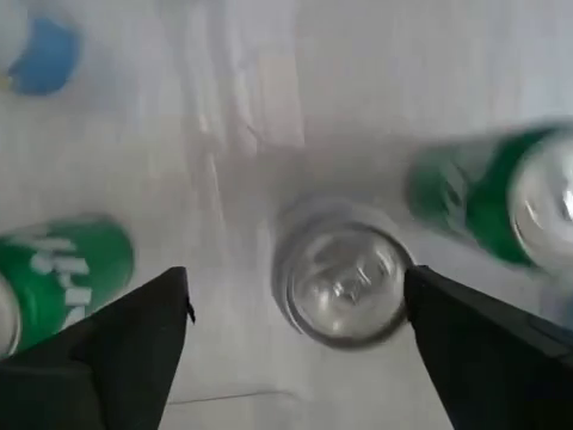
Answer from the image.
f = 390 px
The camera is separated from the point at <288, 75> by 0.27 metres.
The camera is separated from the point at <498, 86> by 0.27 metres.
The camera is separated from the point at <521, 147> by 0.16 metres.
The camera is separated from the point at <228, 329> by 0.29 metres.
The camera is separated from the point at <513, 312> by 0.08 metres.
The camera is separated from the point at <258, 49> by 0.27 metres.
